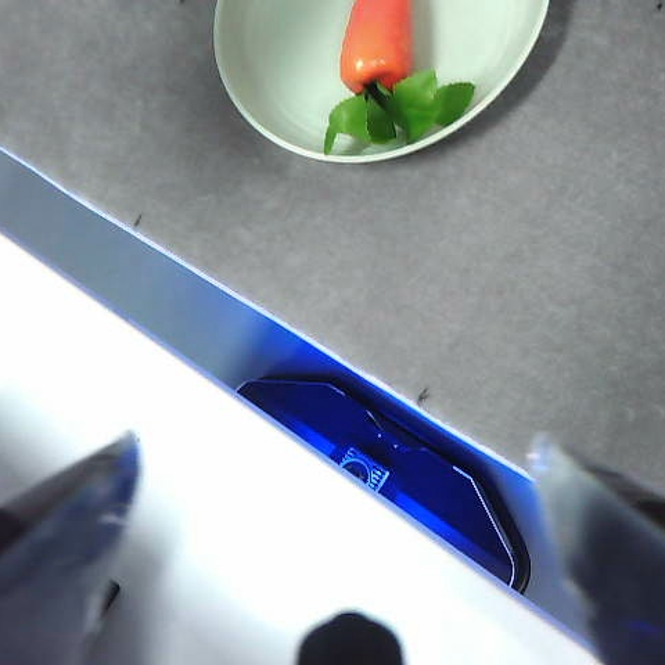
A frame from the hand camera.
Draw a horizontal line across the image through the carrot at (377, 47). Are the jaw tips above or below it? Below.
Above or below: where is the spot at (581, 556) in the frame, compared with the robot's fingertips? Below.
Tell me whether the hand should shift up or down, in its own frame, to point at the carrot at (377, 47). Up.
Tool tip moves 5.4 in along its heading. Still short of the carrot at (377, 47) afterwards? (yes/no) Yes.
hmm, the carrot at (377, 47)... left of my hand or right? right
